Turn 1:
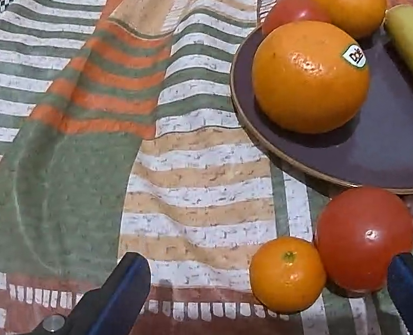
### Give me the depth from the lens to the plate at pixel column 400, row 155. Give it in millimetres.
164

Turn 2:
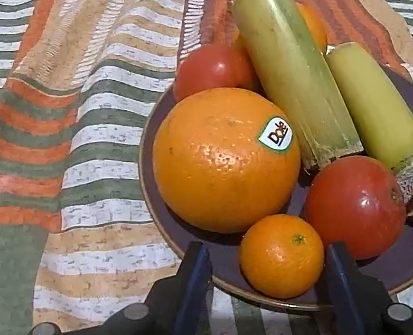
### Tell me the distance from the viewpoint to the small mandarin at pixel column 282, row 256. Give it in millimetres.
113

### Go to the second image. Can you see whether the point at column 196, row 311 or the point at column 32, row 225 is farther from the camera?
point at column 32, row 225

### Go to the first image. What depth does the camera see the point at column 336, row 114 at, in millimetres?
154

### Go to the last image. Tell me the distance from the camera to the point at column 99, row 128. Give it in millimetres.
188

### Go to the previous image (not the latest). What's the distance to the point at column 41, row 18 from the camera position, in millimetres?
281

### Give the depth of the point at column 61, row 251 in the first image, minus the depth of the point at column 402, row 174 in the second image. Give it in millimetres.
26

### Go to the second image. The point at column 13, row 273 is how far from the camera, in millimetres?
145

